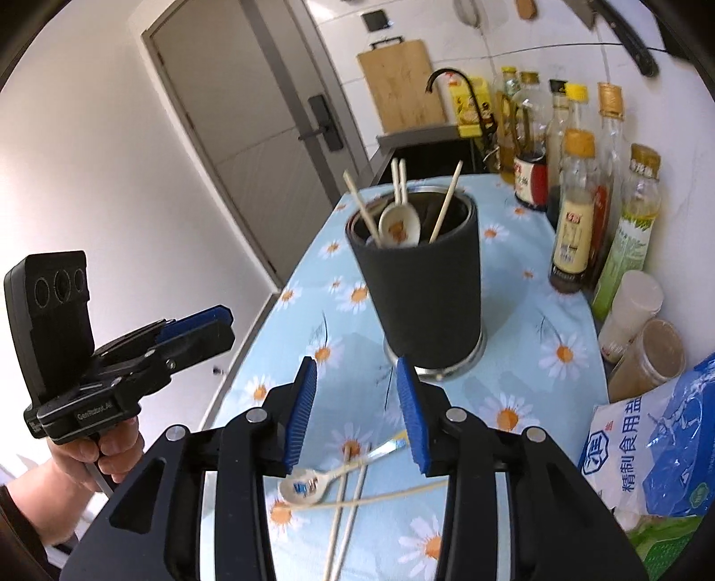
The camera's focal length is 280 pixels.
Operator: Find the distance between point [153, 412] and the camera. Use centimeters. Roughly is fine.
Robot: 100 centimeters.
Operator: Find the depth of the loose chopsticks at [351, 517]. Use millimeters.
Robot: 191 millimeters.
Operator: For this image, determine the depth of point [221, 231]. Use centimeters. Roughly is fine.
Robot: 152 centimeters.
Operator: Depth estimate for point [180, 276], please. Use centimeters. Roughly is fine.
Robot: 126 centimeters.
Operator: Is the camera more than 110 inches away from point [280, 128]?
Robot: Nope.
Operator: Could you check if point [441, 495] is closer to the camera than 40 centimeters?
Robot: Yep.
